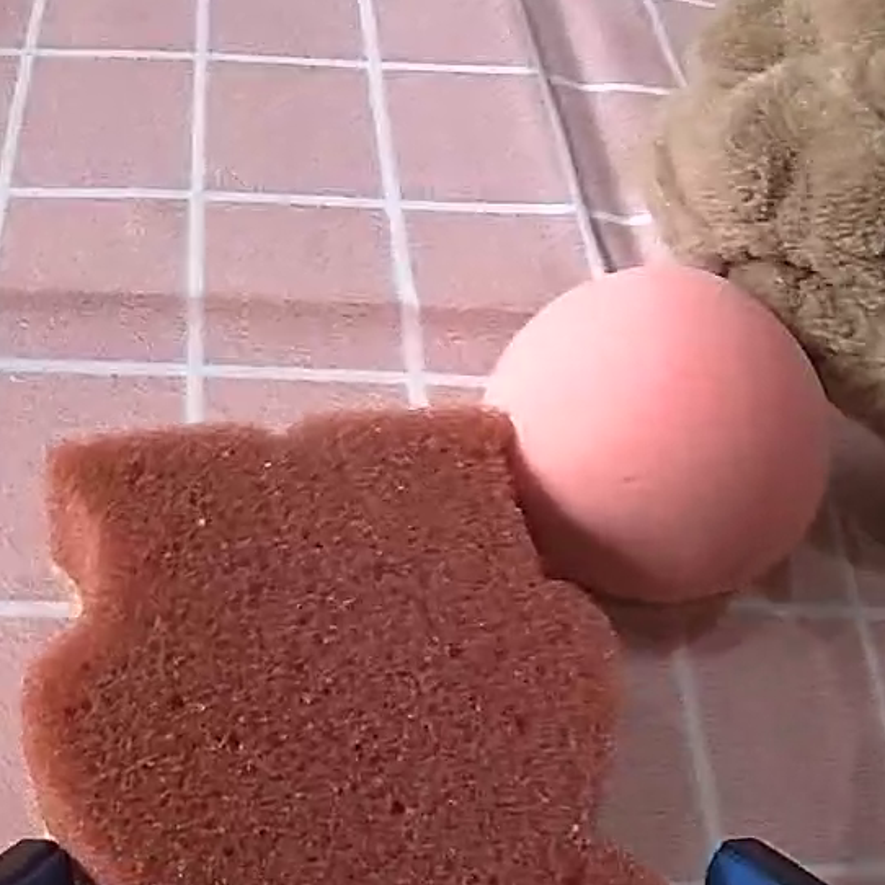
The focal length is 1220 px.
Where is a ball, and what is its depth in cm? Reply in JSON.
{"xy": [668, 413], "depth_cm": 16.2}
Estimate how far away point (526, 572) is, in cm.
15.8
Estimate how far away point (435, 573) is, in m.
0.156
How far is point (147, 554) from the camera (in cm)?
15.0
